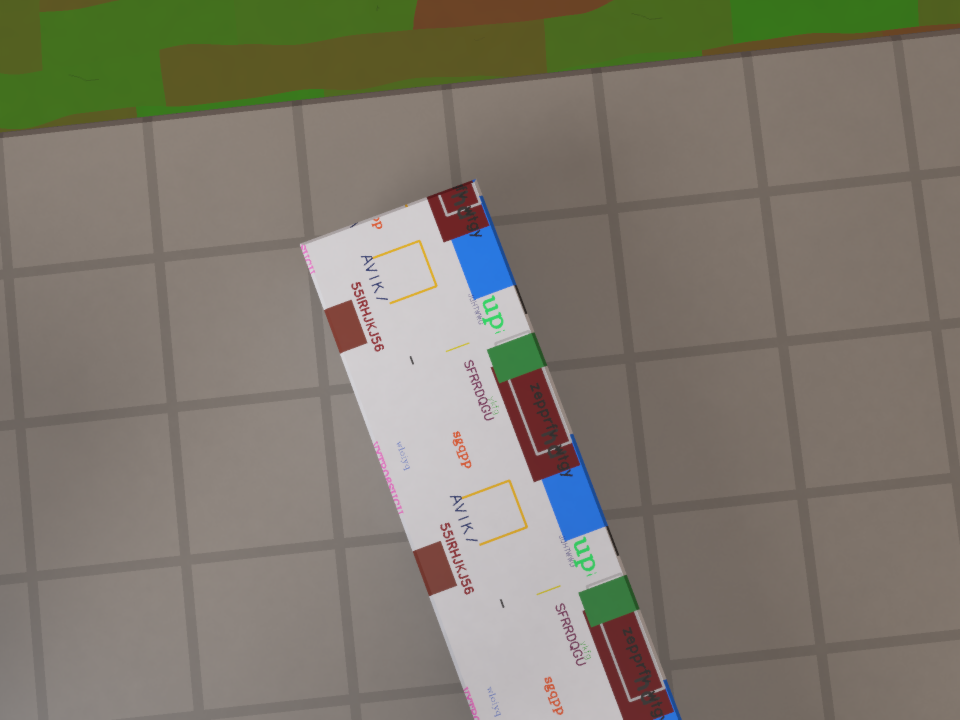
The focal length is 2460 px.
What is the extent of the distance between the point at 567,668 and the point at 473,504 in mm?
42

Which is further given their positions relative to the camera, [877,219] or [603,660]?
[877,219]

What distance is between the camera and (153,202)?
60.3 cm

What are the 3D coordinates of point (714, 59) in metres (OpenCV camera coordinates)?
(0.058, -0.074, 0.605)

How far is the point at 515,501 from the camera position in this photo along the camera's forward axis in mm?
553

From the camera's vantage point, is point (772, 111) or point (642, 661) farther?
point (772, 111)

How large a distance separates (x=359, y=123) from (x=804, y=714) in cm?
17.9

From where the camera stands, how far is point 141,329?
23.54 inches

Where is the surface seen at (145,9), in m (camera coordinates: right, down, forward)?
(-0.209, -0.219, 1.534)

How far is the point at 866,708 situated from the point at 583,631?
79 mm

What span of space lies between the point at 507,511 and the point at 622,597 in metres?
0.032

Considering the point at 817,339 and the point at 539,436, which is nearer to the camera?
the point at 539,436

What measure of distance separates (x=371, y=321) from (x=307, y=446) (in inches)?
1.88

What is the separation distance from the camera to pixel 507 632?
21.60 inches

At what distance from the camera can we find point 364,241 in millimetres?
562

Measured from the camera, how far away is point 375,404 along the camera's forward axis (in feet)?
1.826

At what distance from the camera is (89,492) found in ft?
1.944

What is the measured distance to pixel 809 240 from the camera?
1.960ft

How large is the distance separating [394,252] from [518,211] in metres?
0.049

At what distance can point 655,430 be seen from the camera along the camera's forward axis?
592mm

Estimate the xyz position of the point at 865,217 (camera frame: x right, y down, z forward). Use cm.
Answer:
(9.4, -3.5, 59.8)
